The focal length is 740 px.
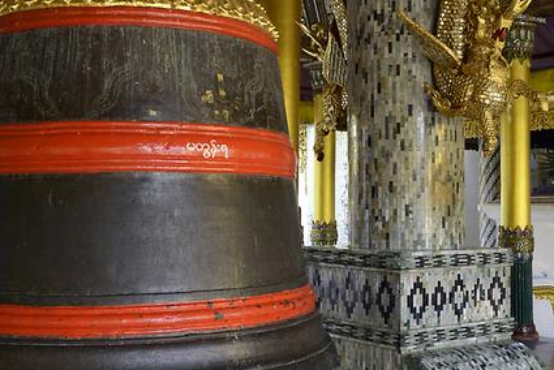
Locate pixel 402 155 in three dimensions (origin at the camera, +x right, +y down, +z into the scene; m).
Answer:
(0.70, -0.16, 4.11)

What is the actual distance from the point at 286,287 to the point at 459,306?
10.7 ft

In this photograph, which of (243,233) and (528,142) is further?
(528,142)

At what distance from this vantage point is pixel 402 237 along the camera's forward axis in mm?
4083

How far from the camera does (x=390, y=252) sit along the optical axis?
3.97 m

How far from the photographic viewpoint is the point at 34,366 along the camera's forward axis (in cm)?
90

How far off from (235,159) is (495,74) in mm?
3167

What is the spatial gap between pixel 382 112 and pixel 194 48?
3.23 metres

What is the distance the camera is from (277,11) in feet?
23.8

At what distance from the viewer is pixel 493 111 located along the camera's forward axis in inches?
153

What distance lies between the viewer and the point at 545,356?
773cm

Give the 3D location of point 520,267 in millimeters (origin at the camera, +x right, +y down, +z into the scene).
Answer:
(3143, 1066, 9353)

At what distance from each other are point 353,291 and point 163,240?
3.35 m

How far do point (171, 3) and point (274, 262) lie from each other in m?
0.38

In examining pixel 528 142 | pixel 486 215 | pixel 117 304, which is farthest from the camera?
pixel 486 215

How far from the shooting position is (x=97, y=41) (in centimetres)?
97

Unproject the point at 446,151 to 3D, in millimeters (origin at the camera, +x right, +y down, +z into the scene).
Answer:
(972, -191, 4183)

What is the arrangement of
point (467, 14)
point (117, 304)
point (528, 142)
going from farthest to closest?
point (528, 142) → point (467, 14) → point (117, 304)

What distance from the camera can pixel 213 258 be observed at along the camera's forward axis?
38.7 inches

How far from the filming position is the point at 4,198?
980 millimetres

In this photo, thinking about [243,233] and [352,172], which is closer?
[243,233]

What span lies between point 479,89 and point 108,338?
130 inches

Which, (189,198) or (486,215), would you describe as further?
(486,215)
